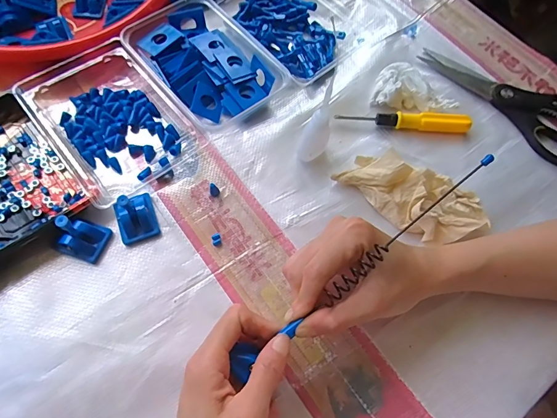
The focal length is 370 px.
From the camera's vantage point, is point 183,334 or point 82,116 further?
point 82,116

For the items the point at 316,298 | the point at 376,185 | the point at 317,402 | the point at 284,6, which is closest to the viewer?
the point at 316,298

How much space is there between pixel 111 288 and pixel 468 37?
499mm

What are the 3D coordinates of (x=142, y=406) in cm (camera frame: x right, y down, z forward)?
(-10.4, 15.2, 28.7)

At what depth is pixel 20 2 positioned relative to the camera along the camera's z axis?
0.44 m

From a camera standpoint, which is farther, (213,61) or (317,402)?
(213,61)

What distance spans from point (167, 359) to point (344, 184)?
0.22 metres

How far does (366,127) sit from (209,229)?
201 mm

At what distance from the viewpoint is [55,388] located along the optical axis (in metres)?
0.29

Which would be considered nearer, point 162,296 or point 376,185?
point 162,296

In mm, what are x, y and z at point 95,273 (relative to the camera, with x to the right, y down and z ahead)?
(-161, 57, 330)

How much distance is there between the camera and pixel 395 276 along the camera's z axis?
27.6cm

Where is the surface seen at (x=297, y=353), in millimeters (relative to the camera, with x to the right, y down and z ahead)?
(16, 119, 309)

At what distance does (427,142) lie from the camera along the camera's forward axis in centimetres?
40.5

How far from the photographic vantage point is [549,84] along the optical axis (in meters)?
0.45

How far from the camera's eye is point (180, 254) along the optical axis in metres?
0.34

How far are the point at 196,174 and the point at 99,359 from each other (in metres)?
0.18

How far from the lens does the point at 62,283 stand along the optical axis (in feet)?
1.07

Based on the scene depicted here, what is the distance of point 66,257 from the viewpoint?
336 mm

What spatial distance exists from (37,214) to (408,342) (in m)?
0.35

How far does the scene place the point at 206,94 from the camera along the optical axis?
1.325 ft

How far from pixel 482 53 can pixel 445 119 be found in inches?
5.56

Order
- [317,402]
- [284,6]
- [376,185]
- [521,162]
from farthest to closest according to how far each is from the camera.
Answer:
1. [284,6]
2. [521,162]
3. [376,185]
4. [317,402]
